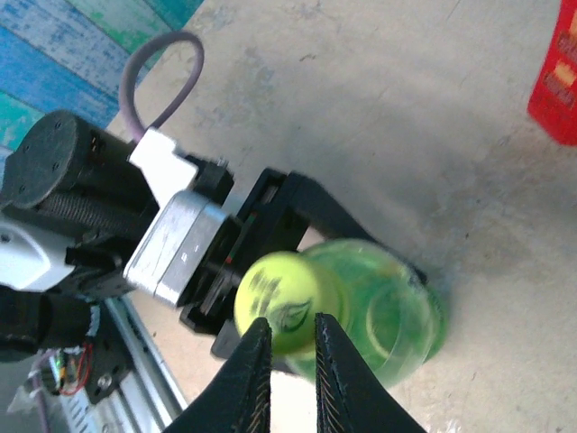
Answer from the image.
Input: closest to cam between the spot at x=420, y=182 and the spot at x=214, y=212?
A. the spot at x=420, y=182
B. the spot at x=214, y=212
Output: B
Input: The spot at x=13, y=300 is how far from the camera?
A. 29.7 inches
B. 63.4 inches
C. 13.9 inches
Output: C
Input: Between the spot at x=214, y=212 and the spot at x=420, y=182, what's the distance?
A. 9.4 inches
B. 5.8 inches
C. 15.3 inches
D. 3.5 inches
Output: A
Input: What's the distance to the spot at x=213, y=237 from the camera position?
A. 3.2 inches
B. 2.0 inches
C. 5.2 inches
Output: C
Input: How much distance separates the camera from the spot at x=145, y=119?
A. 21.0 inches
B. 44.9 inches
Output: A
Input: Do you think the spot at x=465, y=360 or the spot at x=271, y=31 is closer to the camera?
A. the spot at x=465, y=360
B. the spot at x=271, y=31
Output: A
